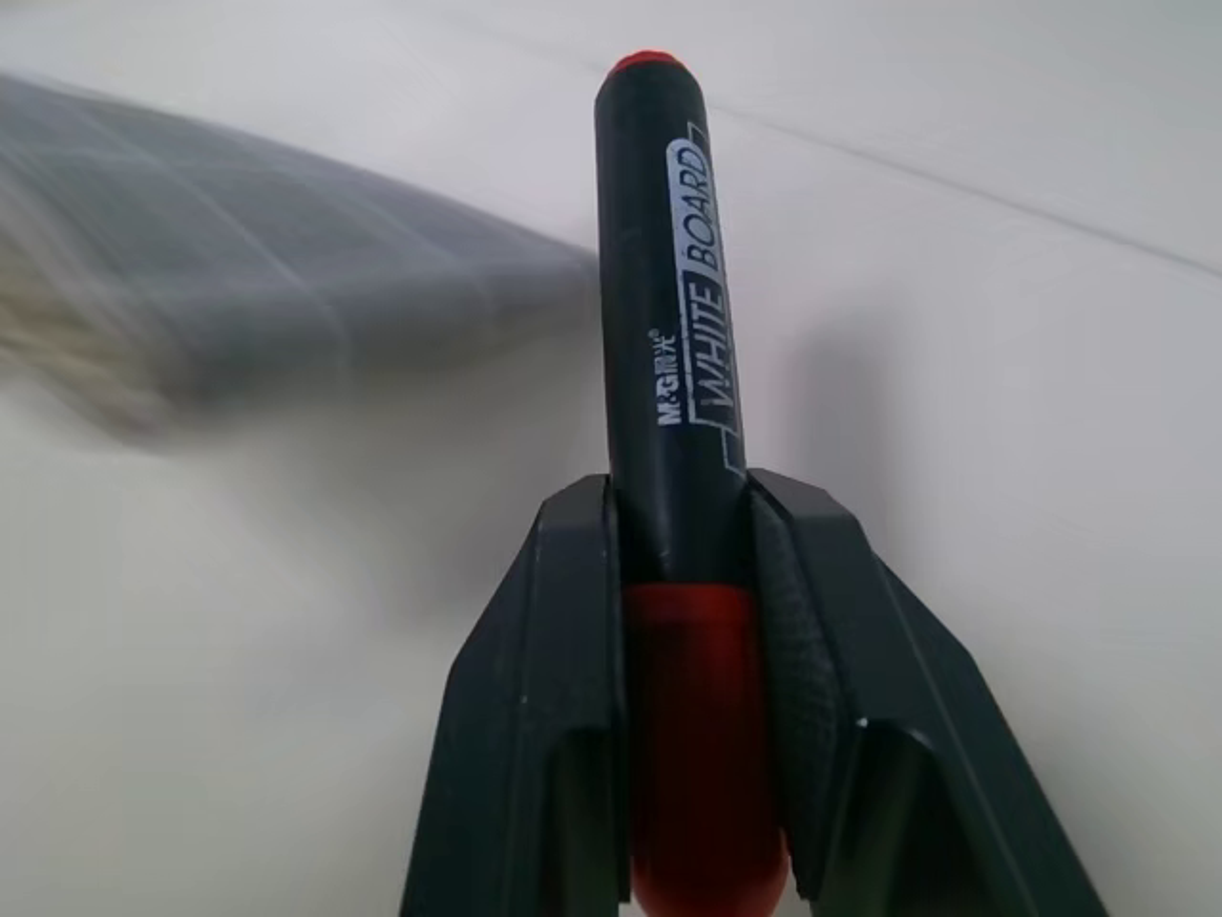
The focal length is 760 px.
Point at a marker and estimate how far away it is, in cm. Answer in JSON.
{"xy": [711, 858], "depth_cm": 6.8}
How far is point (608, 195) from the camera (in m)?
0.107
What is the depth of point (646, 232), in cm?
10.1
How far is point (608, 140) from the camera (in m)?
0.111
